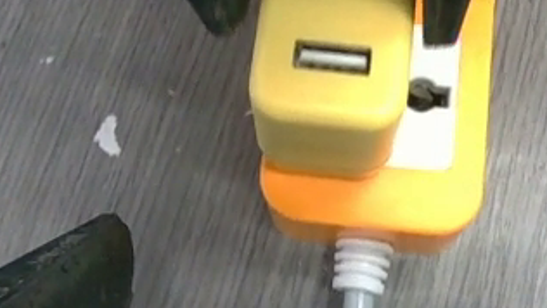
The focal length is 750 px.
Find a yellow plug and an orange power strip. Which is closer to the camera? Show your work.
Yellow plug: at (336, 7), depth ~ 12.2 cm
Orange power strip: at (412, 203), depth ~ 16.0 cm
Comparison: 12.2 < 16.0
Answer: yellow plug
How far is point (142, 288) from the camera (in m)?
0.184
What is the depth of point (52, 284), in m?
0.110
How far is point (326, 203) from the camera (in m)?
0.158
